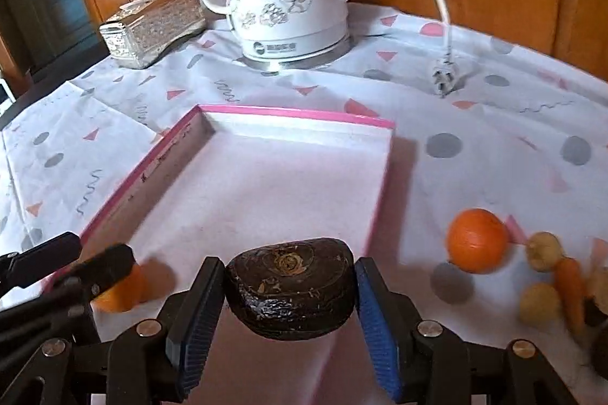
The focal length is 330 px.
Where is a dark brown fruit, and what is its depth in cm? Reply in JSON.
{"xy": [293, 293], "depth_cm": 10.0}
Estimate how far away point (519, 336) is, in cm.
13.9
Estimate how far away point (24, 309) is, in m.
0.091
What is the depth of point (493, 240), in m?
0.155
